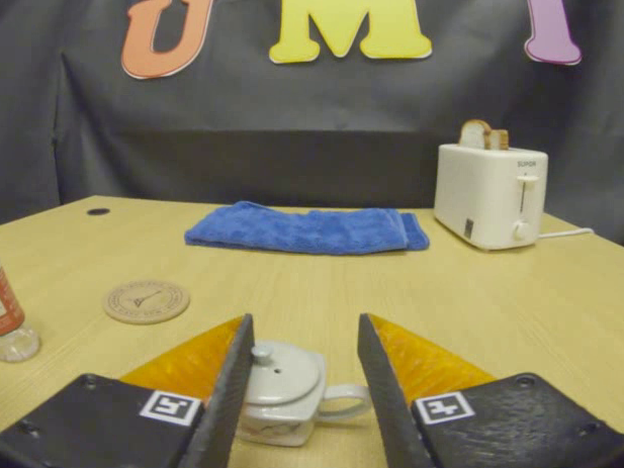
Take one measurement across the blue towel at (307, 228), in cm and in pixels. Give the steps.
Actual size: about 38.1 cm
Edge pixels: (198, 223), (425, 235)
Apparent size = sqrt((425 - 198)^2 + (235 - 223)^2) = 227 px
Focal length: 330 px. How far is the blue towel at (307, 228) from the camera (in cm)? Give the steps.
Distance = focal length * actual size / apparent size = 330 * 38.1 / 227 = 55.4 cm
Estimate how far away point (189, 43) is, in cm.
72.4
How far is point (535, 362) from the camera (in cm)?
18.8
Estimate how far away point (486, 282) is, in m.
0.35
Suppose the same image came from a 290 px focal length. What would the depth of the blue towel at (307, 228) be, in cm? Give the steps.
Distance = focal length * actual size / apparent size = 290 * 38.1 / 227 = 48.7 cm
